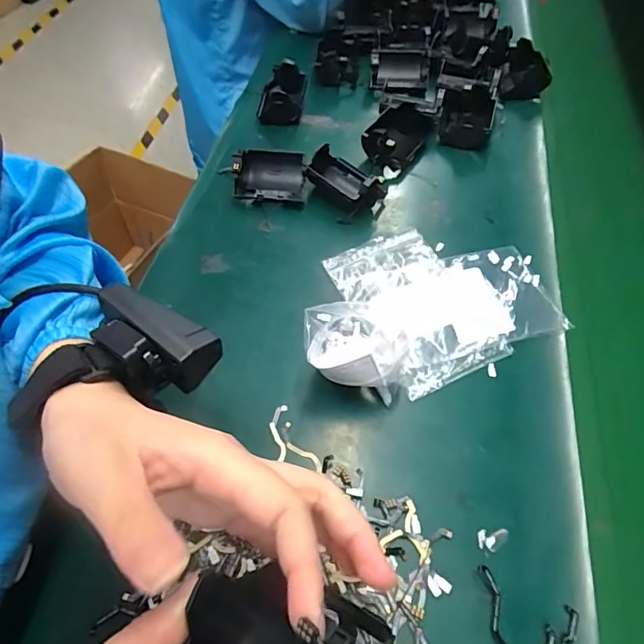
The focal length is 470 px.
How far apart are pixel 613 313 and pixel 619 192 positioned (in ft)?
0.541

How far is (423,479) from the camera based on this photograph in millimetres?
324

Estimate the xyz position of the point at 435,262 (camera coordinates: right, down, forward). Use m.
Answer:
(0.103, -0.054, 0.433)

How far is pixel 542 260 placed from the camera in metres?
0.434

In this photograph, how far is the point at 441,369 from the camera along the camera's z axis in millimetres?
368

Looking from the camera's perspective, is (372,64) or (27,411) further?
(372,64)

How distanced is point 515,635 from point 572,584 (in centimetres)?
5.0

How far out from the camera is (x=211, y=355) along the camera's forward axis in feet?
0.851

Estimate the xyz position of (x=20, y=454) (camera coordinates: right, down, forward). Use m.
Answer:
(-0.150, 0.066, 0.235)

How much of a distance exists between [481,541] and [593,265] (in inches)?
13.47

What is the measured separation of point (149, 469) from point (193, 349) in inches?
2.92

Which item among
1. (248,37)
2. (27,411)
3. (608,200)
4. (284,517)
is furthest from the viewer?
(248,37)

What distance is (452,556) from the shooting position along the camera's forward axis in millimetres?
294

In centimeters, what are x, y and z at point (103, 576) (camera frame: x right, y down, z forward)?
(-13.1, 15.3, 28.5)

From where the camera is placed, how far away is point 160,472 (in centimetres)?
18.8

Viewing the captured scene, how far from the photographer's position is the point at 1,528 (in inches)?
8.86

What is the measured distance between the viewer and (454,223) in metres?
0.456

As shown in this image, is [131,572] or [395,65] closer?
[131,572]

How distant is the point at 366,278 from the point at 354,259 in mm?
22

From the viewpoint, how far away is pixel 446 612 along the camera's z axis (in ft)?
0.909

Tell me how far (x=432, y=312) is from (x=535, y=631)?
0.225 metres

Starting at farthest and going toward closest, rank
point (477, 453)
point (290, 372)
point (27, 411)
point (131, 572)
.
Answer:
point (290, 372) > point (477, 453) > point (27, 411) > point (131, 572)

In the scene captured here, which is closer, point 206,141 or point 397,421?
point 397,421
